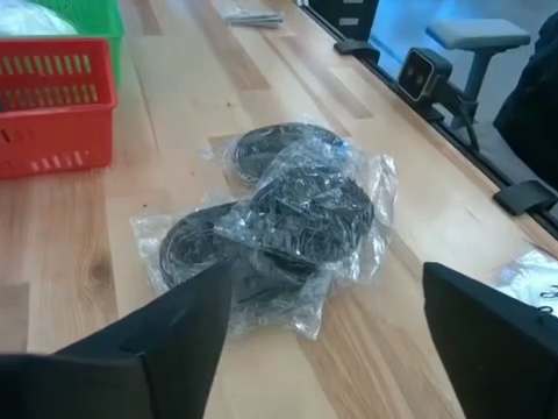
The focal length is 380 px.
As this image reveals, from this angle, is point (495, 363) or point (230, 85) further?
point (230, 85)

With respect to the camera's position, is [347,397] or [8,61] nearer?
[347,397]

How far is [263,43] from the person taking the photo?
0.494 metres

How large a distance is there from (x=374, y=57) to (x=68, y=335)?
0.482m

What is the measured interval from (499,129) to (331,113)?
646 millimetres

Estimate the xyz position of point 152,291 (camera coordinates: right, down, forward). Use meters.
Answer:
(-0.074, 0.048, 0.224)

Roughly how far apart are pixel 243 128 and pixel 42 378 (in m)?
0.328

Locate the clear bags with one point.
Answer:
(285, 227)

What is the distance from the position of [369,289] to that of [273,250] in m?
0.071

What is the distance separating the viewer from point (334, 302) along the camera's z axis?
0.757 ft

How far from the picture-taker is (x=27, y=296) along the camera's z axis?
0.214 m

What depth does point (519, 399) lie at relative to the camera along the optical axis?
0.065m

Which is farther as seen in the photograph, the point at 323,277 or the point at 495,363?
the point at 323,277

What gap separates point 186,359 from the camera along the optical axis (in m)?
0.072

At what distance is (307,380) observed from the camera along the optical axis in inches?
7.72

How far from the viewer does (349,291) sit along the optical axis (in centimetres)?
23.7

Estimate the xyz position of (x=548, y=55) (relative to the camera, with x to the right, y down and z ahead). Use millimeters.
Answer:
(552, -316, 739)

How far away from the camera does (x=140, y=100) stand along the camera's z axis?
1.203 feet
